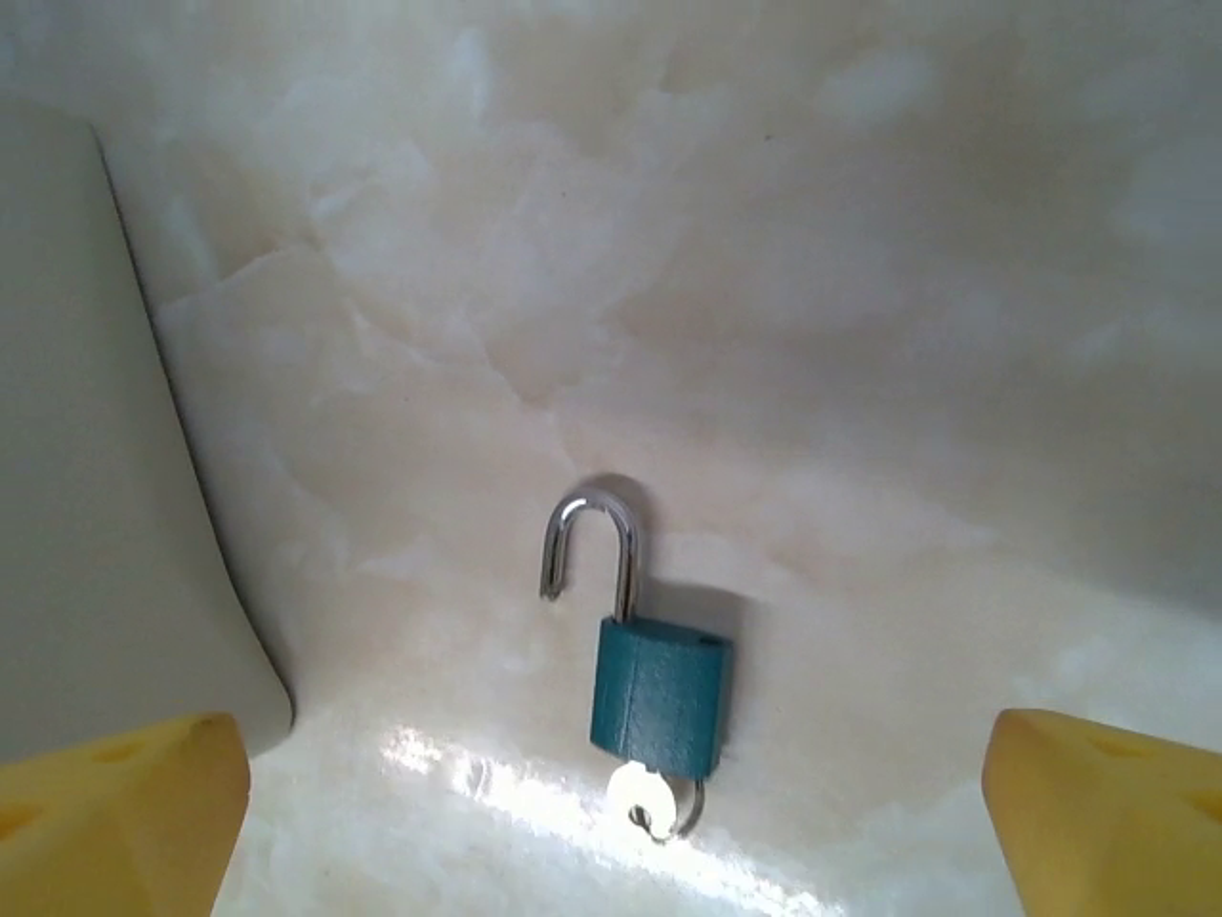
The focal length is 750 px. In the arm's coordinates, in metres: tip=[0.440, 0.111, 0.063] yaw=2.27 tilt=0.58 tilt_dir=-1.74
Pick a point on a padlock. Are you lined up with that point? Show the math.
Padlock: pixel (659, 698)
Where the gripper would land: (705, 664)
Offset right in the picture ≈ -0.009 m
Offset up in the picture ≈ -0.007 m
Picture right, in the arm's axes = (cos(yaw), sin(yaw)) = (cos(2.27), sin(2.27)) = (-0.644, 0.765)
Picture up, in the arm's axes = (-sin(yaw), cos(yaw)) = (-0.765, -0.644)
Move = offset right × picture right + offset up × picture up = -0.009 × (-0.644, 0.765) + (-0.007) × (-0.765, -0.644) = (0.011, -0.002) m
New position = tip + move = (0.440, 0.111) + (0.011, -0.002) = (0.451, 0.109) m
Distance to move = √(0.011² + (-0.002)²) = 0.011 m
Lined up (within 0.02 m)? 0.011 < 0.02, so yes
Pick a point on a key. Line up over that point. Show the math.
Key: pixel (650, 799)
Where the gripper would land: (705, 664)
Offset right in the picture ≈ -0.012 m
Offset up in the picture ≈ -0.029 m
Picture right, in the arm's axes = (cos(yaw), sin(yaw)) = (cos(2.27), sin(2.27)) = (-0.644, 0.765)
Picture up, in the arm's axes = (-sin(yaw), cos(yaw)) = (-0.765, -0.644)
Move = offset right × picture right + offset up × picture up = -0.012 × (-0.644, 0.765) + (-0.029) × (-0.765, -0.644) = (0.030, 0.009) m
New position = tip + move = (0.440, 0.111) + (0.030, 0.009) = (0.470, 0.120) m
Distance to move = √(0.030² + 0.009²) = 0.031 m
Lined up before the move (within 0.02 m)? 0.031 ≥ 0.02, so no
